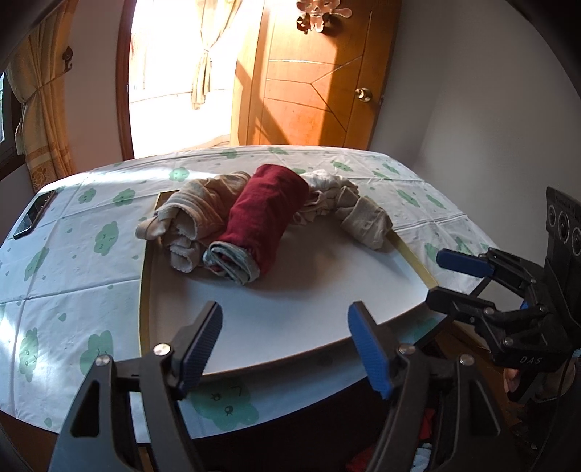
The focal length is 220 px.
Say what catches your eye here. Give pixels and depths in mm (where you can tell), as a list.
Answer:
- dark red roll [267,214]: 215 mm
- tabletop [73,268]
- white board [290,301]: 215 mm
- tied curtain [203,65]: 1846 mm
- beige roll [189,217]: 208 mm
- wooden door [320,90]: 850 mm

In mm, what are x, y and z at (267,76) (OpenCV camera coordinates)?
(-94, -959, 968)

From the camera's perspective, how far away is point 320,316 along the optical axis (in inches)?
8.15

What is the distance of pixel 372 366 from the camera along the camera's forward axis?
76 millimetres

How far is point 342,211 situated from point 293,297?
14.1 cm

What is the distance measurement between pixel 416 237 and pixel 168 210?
371 millimetres

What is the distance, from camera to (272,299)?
214 millimetres

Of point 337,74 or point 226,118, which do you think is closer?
point 337,74

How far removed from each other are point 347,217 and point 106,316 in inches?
12.28

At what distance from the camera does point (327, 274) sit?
24.9 cm

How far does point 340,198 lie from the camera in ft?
0.96

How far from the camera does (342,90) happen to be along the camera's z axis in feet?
2.58

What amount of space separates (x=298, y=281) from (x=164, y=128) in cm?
271.7

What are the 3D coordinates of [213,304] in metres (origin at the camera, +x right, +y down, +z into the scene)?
(-0.036, 0.028, 0.105)

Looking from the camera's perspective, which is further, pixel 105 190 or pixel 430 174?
pixel 430 174

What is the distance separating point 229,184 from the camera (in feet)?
0.89

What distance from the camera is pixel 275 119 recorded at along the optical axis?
1.09m

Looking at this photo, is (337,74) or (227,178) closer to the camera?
(227,178)
